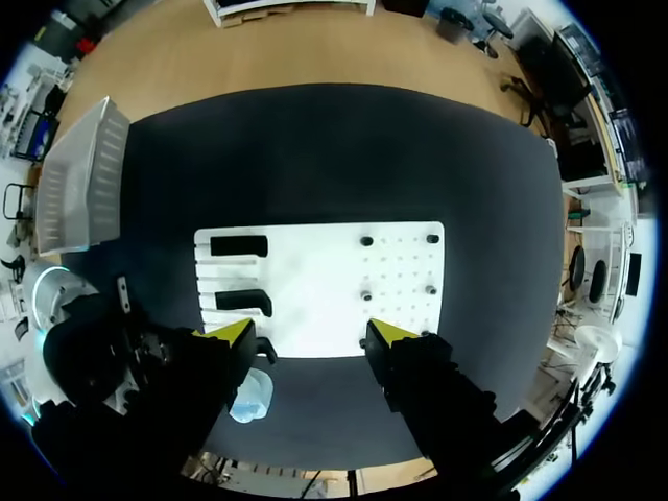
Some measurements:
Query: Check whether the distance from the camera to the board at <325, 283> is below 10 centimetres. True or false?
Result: False.
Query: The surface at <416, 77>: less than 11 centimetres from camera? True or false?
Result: False.
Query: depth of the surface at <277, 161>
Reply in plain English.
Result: Measured from the camera, the surface at <277, 161> is 23.5 centimetres away.
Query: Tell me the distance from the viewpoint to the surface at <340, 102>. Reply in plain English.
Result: Seen from the camera, the surface at <340, 102> lies at a depth of 23.2 centimetres.
